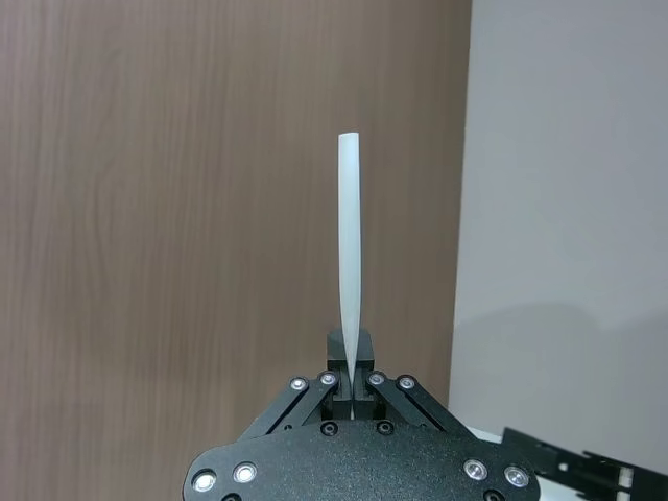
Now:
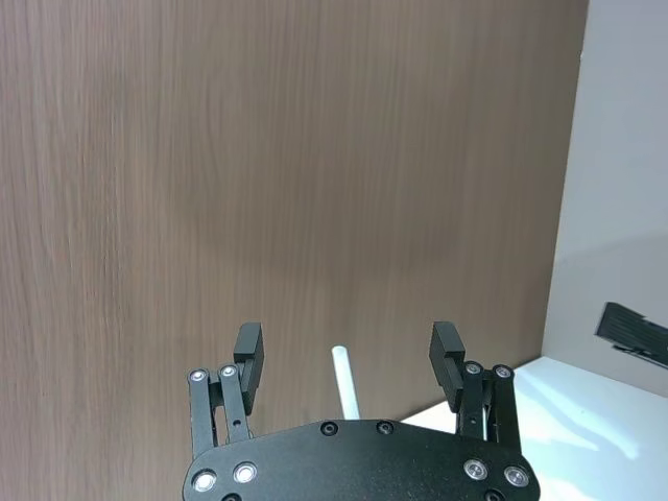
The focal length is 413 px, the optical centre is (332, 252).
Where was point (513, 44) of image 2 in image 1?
[401, 142]
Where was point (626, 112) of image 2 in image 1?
[500, 196]
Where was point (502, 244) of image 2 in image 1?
[405, 319]
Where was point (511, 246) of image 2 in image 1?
[414, 320]
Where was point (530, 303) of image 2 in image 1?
[436, 369]
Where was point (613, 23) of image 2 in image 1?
[482, 123]
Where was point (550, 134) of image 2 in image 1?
[440, 215]
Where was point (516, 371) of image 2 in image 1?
hidden
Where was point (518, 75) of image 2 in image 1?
[408, 168]
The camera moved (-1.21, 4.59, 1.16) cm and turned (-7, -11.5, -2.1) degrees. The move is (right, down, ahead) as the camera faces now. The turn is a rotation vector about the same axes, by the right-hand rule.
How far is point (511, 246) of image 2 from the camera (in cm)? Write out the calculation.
In image 1: (414, 320)
Lens distortion: small
Without the rotation = (414, 320) rotated by (7, 11.5, 2.1) degrees = (501, 276)
Shift in y = 276 - 246 = 30 px
Pixels from centre = 276 - 252 = 24 px
Depth = (focal length · move down - pixels from centre · move ahead) / shift = (413 · 4.59 - 24 · 1.16) / 30 = (1895.67 - 27.84) / 30 = 1867.83 / 30 = 62.3 cm
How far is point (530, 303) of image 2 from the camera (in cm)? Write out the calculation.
In image 1: (436, 369)
Lens distortion: small
Without the rotation = (436, 369) rotated by (7, 11.5, 2.1) degrees = (522, 328)
Shift in y = 328 - 303 = 25 px
Pixels from centre = 328 - 252 = 76 px
Depth = (focal length · move down - pixels from centre · move ahead) / shift = (413 · 4.59 - 76 · 1.16) / 25 = (1895.67 - 88.16) / 25 = 1807.51 / 25 = 72.3 cm
